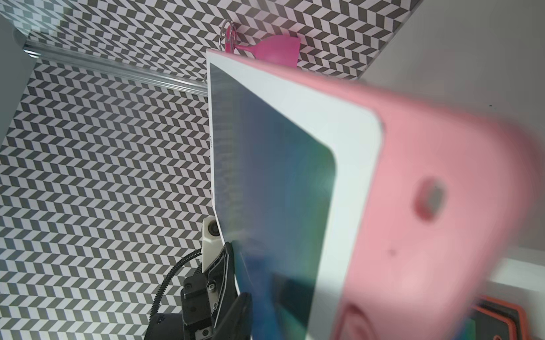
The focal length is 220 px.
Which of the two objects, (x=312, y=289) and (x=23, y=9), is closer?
(x=312, y=289)

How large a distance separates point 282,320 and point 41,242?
81.3 centimetres

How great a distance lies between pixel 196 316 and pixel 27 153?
2.852 feet

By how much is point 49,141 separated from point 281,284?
861 mm

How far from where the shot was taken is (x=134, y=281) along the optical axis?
63.9cm

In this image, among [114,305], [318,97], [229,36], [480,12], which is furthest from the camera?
[114,305]

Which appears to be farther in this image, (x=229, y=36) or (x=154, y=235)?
(x=154, y=235)

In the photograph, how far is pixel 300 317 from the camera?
0.262 ft

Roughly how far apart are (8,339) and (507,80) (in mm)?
1055

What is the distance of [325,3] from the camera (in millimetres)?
430

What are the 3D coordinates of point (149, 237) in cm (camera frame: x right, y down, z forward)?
(-36.9, 18.9, 66.8)

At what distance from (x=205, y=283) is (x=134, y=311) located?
0.559 m

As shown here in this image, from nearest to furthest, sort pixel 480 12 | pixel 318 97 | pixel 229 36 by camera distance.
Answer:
1. pixel 318 97
2. pixel 480 12
3. pixel 229 36

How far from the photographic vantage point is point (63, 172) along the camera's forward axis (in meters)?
0.636

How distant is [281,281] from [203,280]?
0.603 ft

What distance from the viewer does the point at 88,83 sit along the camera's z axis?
27.21 inches

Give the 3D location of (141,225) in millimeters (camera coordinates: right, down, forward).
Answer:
(-394, 156, 667)

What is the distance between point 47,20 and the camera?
0.562 meters

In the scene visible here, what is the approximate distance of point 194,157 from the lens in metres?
0.745

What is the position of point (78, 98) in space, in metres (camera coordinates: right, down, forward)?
(-0.599, -0.207, 0.677)

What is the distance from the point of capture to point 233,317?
0.079 m
